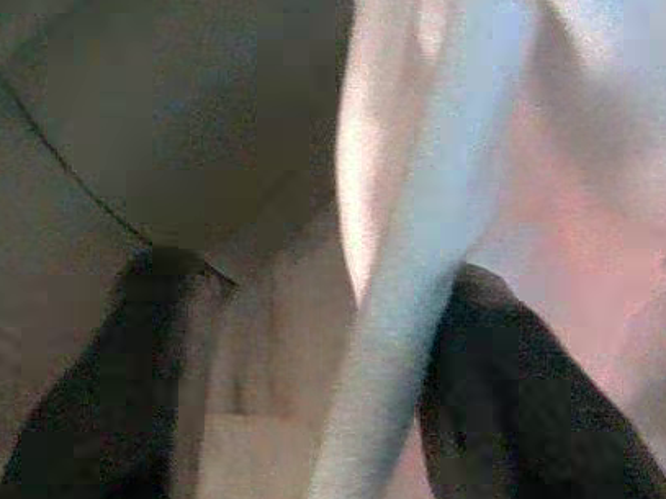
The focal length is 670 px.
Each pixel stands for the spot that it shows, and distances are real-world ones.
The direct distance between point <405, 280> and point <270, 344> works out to eighty centimetres.
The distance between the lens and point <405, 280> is eight centimetres.
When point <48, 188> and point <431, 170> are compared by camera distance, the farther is point <48, 188>.
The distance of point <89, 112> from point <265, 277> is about forty-one centimetres.
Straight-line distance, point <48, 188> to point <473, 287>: fifty centimetres.
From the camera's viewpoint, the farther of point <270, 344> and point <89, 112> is point <270, 344>.
